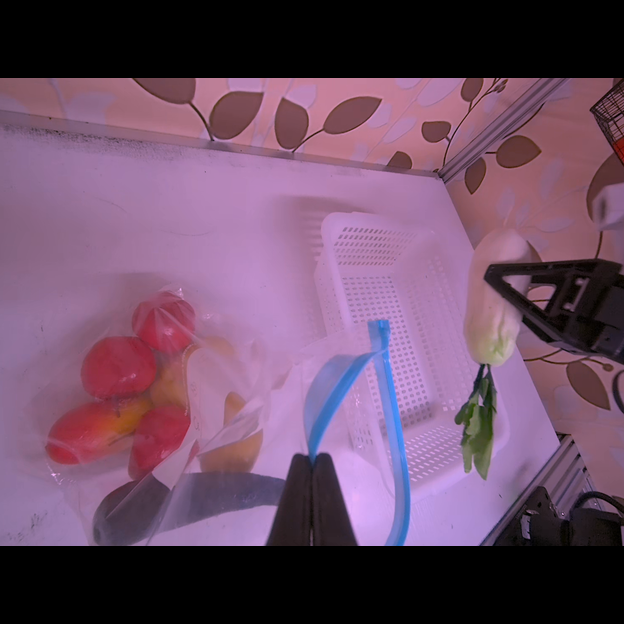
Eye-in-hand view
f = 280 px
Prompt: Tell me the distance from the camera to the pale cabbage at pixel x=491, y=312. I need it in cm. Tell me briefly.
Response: Close to 27.1 cm.

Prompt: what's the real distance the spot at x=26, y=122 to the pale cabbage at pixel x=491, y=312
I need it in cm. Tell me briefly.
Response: ~58.2 cm

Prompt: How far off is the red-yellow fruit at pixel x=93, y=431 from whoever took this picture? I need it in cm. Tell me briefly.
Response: Maybe 24.8 cm.

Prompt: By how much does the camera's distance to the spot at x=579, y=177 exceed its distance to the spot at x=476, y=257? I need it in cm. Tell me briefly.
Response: Roughly 33.0 cm.

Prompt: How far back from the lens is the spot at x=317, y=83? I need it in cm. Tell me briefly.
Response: I'd say 45.6 cm.

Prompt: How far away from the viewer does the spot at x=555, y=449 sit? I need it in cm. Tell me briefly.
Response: That's 64.5 cm.

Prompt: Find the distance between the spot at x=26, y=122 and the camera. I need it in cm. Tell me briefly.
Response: Looks like 35.1 cm.

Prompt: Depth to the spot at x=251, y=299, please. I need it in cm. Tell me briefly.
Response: About 40.5 cm.

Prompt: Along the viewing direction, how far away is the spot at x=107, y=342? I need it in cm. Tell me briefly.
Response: It's 27.5 cm away.

